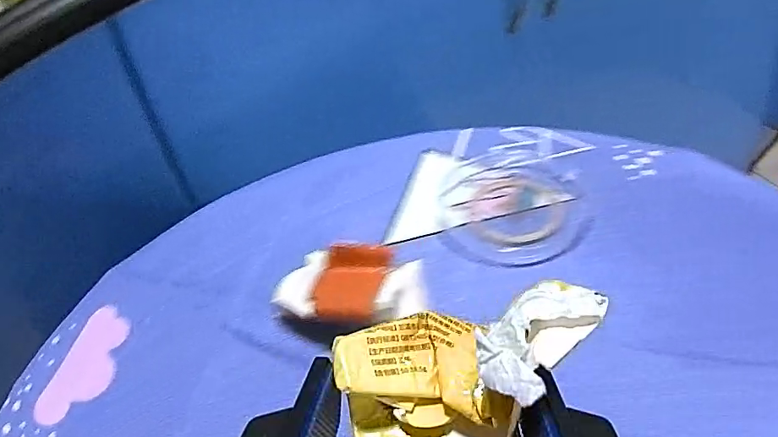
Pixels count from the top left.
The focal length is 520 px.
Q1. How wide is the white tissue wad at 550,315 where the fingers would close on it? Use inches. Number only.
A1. 0.5

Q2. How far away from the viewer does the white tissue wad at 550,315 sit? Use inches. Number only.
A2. 3.7

